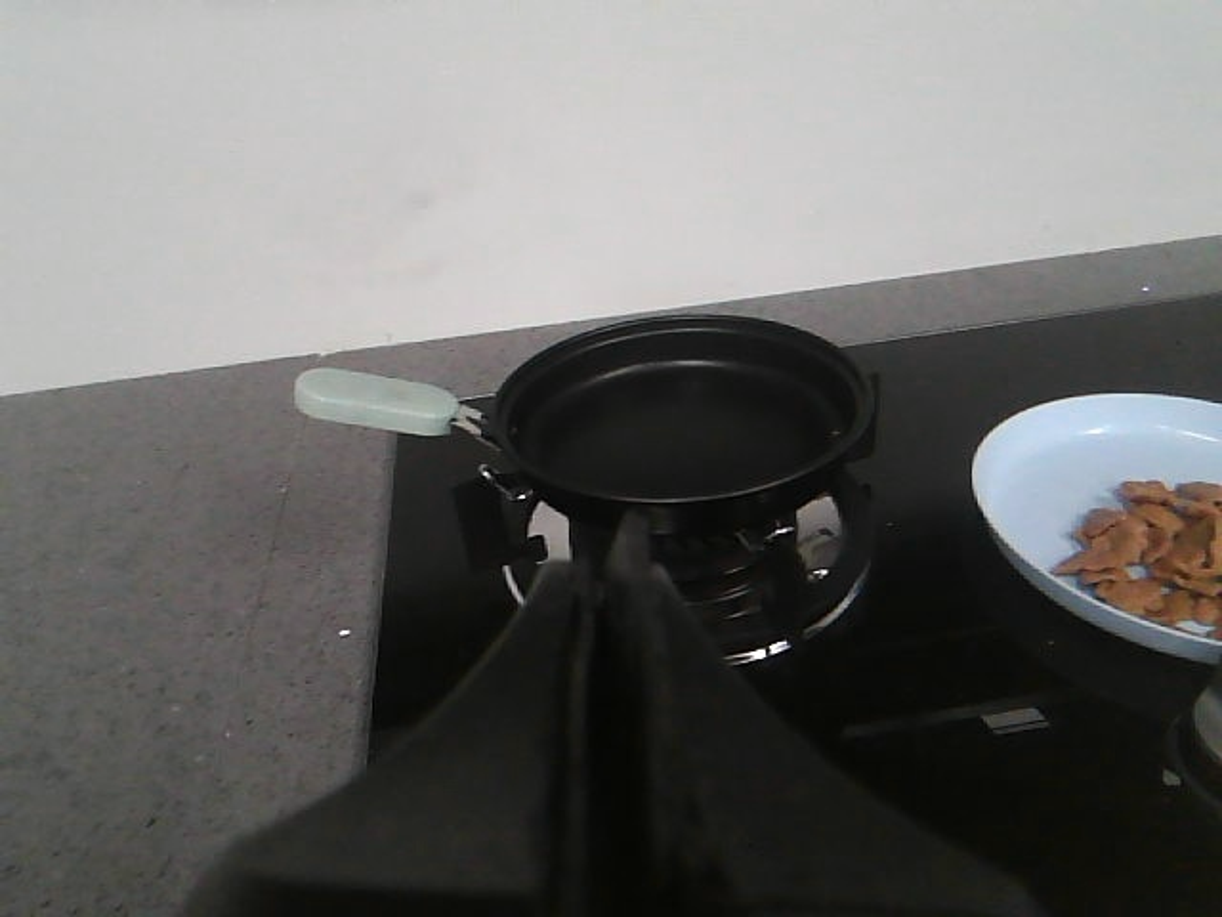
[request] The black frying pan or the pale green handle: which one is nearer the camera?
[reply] The pale green handle
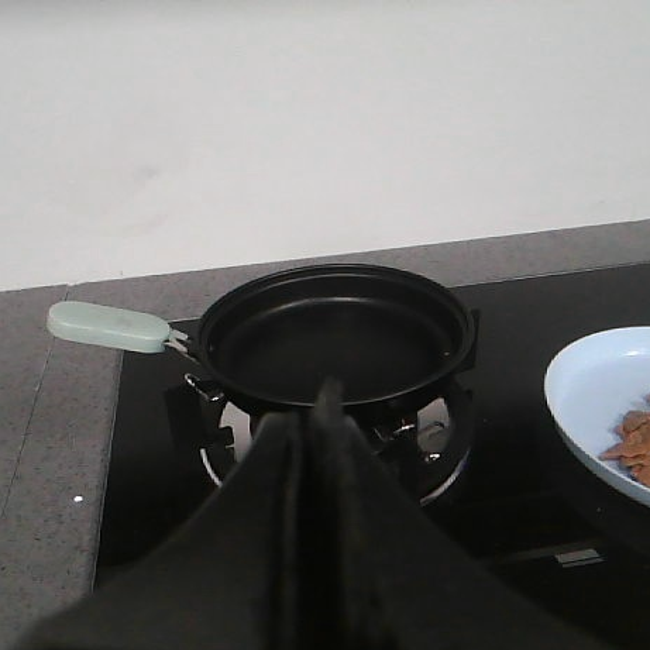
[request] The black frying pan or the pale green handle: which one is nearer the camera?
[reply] The pale green handle
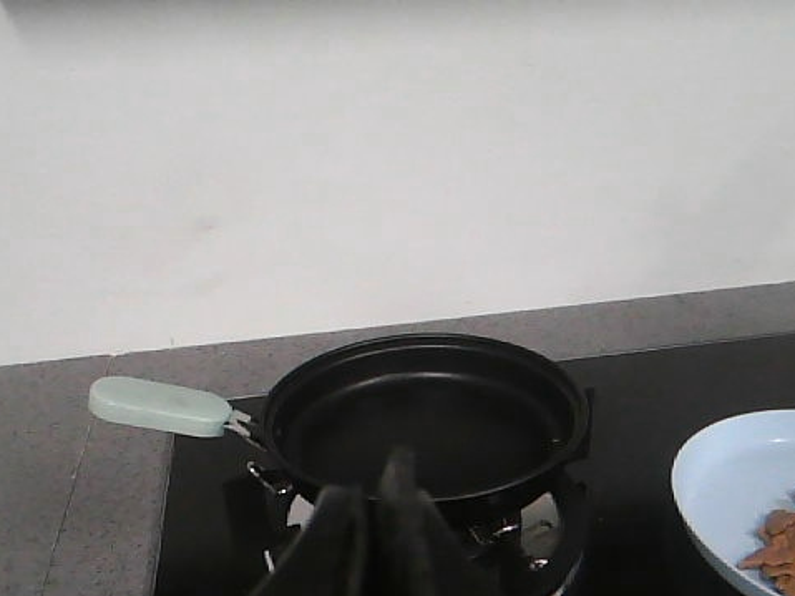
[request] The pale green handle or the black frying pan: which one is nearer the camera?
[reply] The pale green handle
